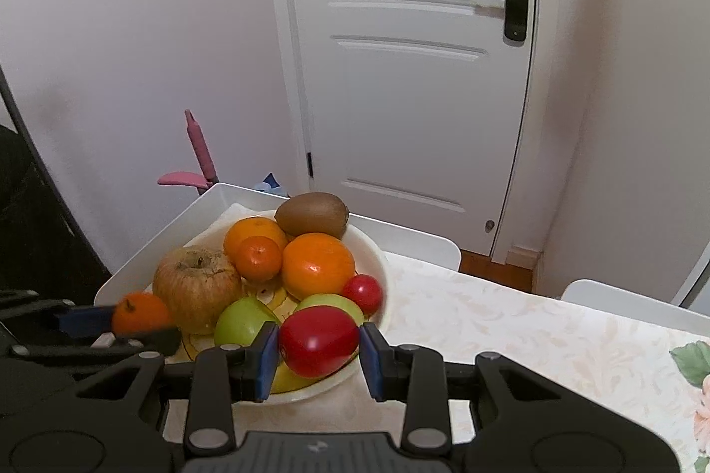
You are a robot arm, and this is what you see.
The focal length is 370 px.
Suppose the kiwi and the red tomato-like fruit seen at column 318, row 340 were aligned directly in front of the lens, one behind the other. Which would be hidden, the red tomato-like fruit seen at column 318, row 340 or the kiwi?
the kiwi

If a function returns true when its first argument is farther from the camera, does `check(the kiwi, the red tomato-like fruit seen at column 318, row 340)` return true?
yes

